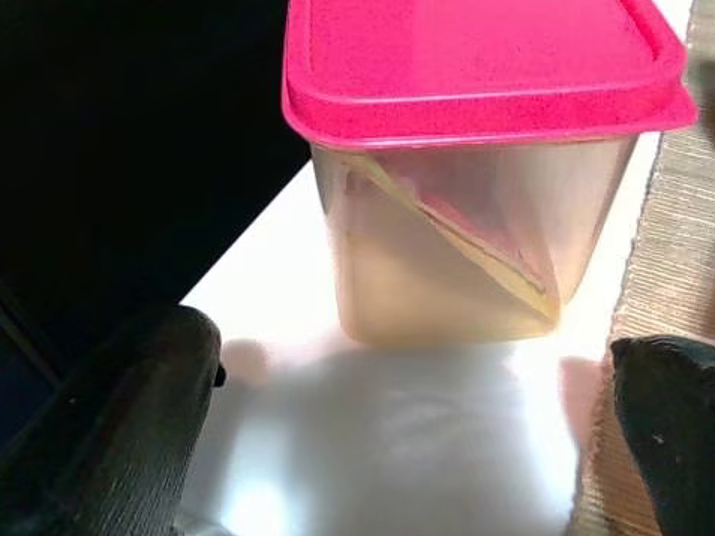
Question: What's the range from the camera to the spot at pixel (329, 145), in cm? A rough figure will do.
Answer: 9 centimeters.

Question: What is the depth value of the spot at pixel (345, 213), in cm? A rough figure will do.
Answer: 11 centimeters.

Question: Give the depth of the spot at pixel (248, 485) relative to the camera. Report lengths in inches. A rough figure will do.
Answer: 5 inches.

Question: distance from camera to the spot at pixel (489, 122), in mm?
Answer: 92 millimeters.

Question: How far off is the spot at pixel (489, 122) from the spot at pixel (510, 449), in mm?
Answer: 63 millimeters.

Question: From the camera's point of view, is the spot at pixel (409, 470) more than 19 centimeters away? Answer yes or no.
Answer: No.

